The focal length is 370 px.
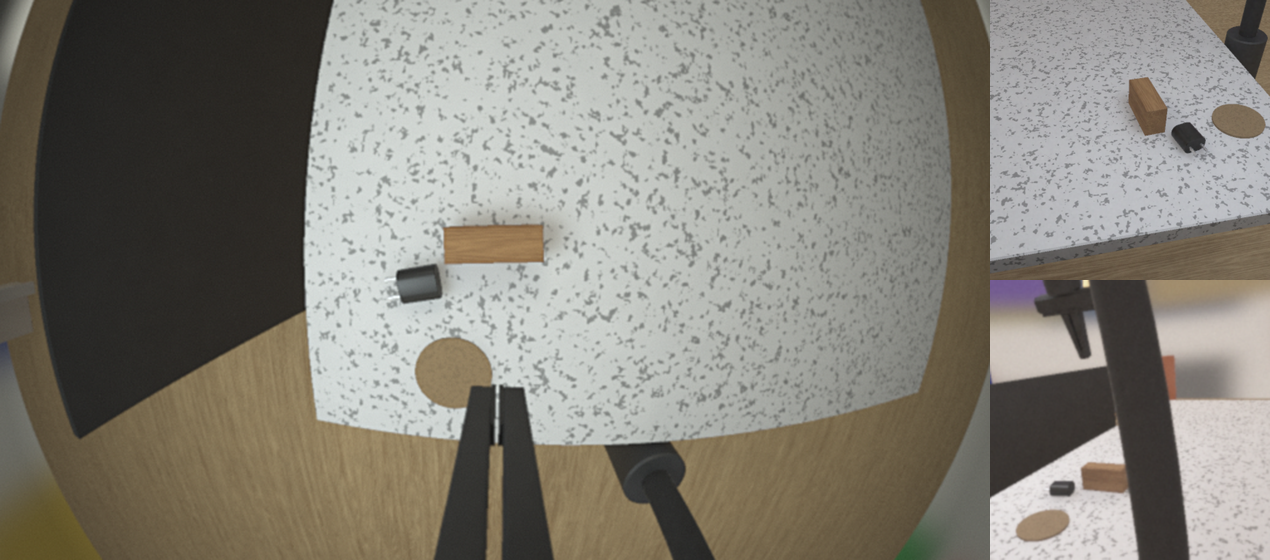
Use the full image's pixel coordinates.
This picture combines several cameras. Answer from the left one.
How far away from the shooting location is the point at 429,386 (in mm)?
405

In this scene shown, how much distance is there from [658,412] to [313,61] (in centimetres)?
105.8

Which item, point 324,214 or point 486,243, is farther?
point 324,214

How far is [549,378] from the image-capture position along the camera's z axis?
1.327ft

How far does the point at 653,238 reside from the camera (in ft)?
1.23

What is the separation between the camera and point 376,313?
0.40 meters

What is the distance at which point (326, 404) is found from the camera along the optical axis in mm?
418

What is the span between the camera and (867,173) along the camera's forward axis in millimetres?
348

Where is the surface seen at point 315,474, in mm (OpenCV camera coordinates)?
(-667, 718, 1146)

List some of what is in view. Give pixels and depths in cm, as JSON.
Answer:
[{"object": "plug", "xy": [417, 284], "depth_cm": 36.3}, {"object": "block", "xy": [494, 245], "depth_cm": 33.1}, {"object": "coaster", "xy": [451, 370], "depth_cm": 40.1}]

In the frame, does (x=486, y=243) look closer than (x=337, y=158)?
Yes

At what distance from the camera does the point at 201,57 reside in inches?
15.88

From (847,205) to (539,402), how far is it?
0.52 metres

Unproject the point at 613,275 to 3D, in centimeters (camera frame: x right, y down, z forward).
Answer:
(12.4, -0.4, 38.3)

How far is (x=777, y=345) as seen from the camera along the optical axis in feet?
1.29

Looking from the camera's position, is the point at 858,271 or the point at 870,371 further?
the point at 870,371

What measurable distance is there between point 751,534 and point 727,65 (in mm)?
1950

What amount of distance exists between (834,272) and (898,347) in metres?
0.30
